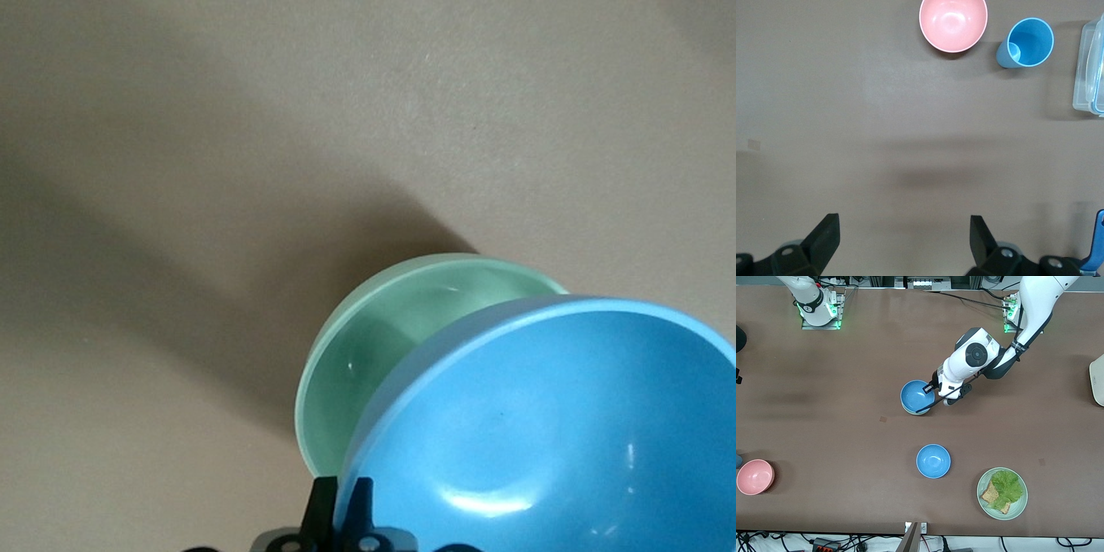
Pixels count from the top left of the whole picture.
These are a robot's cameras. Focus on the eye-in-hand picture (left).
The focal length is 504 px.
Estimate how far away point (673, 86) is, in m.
0.229
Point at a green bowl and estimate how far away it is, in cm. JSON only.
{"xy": [383, 352], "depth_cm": 24.3}
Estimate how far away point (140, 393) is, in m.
0.245
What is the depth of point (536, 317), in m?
0.116
